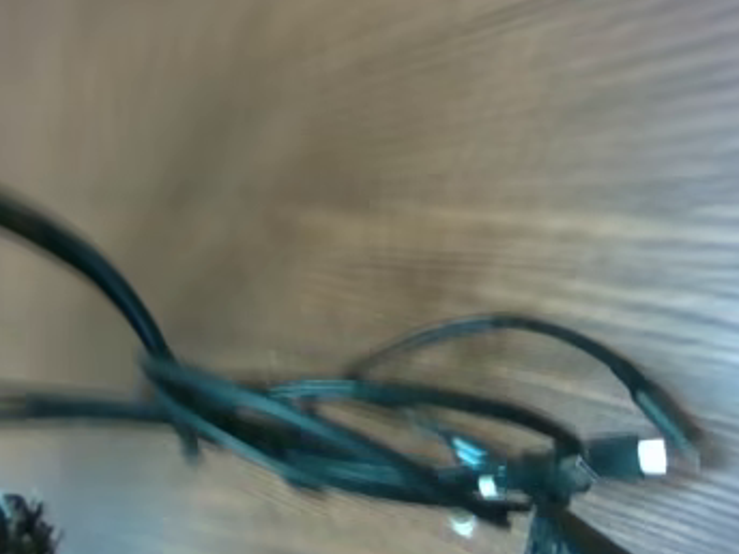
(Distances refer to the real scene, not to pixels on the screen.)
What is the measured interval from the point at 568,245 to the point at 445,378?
7.8 centimetres

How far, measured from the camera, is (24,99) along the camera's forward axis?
24.92 inches

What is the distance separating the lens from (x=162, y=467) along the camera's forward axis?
1.418ft

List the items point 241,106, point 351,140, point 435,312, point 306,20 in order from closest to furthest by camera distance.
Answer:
1. point 435,312
2. point 351,140
3. point 306,20
4. point 241,106

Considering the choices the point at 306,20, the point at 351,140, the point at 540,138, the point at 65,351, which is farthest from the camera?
the point at 65,351

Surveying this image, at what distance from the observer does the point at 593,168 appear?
0.934ft

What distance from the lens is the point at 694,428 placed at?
0.252m

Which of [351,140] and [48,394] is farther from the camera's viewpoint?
[48,394]

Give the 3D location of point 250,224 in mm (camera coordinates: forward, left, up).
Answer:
(407, 71, 31)

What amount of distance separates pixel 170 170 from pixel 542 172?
0.267 metres

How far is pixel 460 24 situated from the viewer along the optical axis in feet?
1.092

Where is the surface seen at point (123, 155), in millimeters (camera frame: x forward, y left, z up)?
(506, 184, 91)

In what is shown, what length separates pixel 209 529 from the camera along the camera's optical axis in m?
0.398

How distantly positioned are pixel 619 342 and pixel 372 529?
143 millimetres

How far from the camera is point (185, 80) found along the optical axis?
46.7 centimetres

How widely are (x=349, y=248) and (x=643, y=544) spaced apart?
0.604 ft

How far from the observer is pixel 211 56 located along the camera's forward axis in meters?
0.452

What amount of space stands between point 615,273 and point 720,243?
3.6 cm

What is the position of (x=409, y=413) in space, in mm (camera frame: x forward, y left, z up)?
(324, -17, -63)

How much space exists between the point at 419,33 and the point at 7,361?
1.530 ft

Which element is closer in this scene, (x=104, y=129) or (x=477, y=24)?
(x=477, y=24)

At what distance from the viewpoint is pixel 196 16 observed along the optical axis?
469 mm

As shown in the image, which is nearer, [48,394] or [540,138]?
[540,138]
